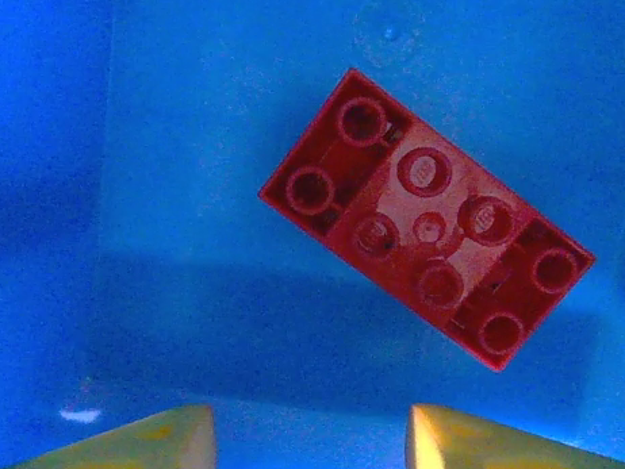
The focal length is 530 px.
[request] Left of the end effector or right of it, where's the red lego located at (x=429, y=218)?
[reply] Right
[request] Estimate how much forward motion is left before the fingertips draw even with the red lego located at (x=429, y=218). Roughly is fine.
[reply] 1 inch
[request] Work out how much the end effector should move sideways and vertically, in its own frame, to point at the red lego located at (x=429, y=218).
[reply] Right by 2.3 cm, up by 2.9 cm
